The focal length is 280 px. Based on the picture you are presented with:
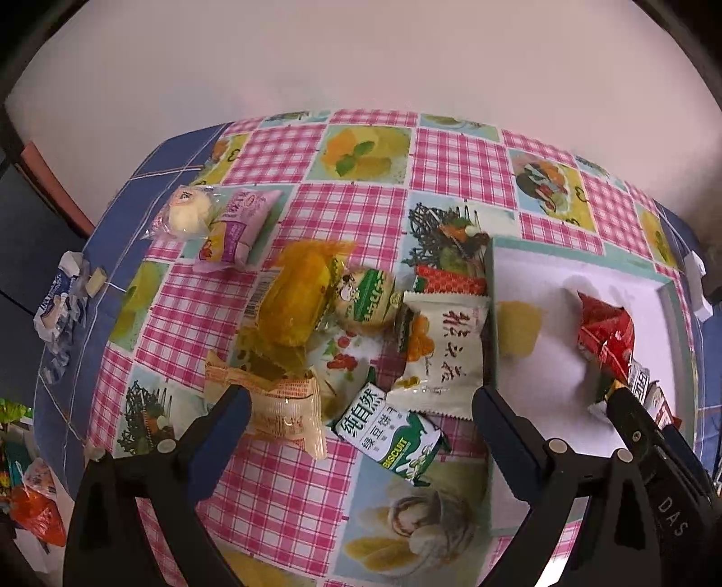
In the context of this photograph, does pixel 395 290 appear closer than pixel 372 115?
Yes

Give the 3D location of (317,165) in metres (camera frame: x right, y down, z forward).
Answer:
(-0.052, -0.178, 0.305)

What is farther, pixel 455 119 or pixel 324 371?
pixel 455 119

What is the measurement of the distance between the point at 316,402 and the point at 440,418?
0.296 feet

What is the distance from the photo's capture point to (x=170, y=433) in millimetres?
192

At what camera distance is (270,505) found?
166 mm

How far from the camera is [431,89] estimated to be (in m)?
0.29

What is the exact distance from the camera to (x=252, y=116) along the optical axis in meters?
0.38

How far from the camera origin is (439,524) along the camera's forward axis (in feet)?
0.50

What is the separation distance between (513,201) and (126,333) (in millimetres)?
468

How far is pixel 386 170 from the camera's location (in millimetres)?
288

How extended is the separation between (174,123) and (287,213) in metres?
0.46

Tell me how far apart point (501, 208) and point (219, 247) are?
0.29 meters

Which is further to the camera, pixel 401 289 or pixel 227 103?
pixel 227 103

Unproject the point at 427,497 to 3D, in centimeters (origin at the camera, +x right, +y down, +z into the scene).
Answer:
(4.9, 13.6, 16.3)

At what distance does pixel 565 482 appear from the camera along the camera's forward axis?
0.05 m

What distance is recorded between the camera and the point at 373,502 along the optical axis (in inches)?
6.49
